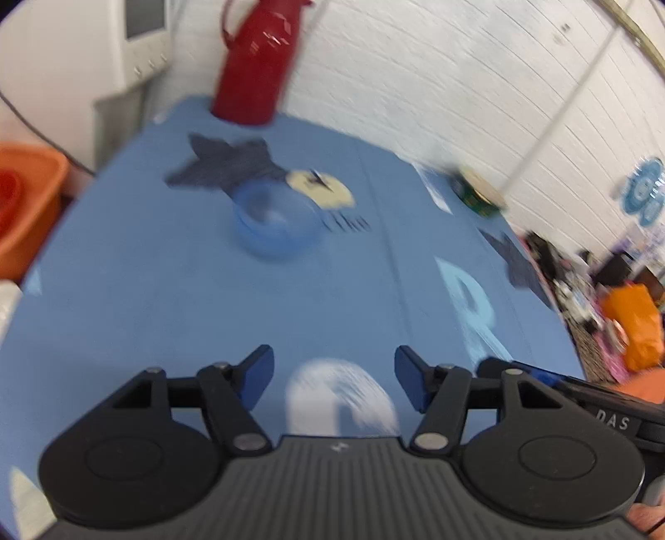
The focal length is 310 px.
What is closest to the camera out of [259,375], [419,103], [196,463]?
[196,463]

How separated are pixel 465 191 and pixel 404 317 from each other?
1.548ft

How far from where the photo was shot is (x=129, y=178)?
0.314 m

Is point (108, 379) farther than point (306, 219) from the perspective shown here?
No

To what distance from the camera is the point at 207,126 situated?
46.3 centimetres

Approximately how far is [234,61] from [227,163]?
0.725 ft

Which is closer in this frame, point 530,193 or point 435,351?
point 435,351

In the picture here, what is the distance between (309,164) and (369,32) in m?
0.336

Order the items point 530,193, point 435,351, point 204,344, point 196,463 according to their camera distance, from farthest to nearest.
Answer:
point 530,193
point 435,351
point 204,344
point 196,463

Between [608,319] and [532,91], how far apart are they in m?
0.989

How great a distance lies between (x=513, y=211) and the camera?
0.897 metres

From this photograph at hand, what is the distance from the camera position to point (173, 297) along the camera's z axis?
0.831 feet

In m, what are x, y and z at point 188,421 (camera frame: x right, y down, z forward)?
(-0.112, 0.105, 0.186)

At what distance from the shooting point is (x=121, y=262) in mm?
246

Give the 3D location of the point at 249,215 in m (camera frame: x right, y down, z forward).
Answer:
(-0.105, -0.067, 0.329)

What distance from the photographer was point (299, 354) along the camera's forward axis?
0.902ft

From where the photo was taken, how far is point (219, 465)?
0.163 ft

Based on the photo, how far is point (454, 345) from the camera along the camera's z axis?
0.367 meters

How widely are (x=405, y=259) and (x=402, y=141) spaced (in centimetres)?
41.6

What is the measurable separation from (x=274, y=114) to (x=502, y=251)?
0.567 m

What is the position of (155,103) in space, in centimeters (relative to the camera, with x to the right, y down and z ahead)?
(-43.9, -40.2, 54.1)

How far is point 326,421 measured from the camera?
0.243m

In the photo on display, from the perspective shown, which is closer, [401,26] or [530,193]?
[401,26]
